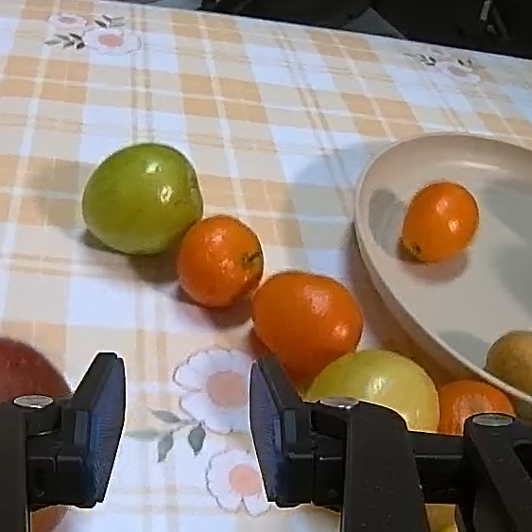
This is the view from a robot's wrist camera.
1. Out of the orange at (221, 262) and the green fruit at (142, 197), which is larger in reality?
the green fruit
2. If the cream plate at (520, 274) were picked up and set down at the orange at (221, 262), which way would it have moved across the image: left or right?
left
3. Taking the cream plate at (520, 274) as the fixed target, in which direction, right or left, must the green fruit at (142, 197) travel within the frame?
right
